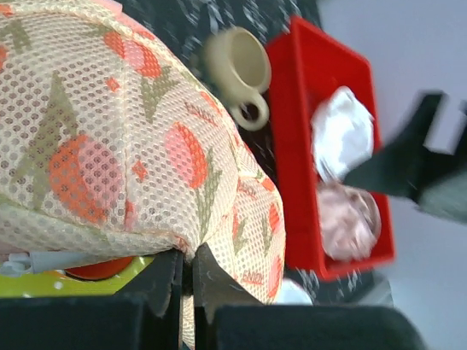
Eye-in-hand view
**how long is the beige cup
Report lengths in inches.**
5.2 inches

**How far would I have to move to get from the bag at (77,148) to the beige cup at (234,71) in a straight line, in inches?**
13.8 inches

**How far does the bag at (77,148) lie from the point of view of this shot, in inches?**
4.1 inches

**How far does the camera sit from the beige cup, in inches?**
16.3 inches

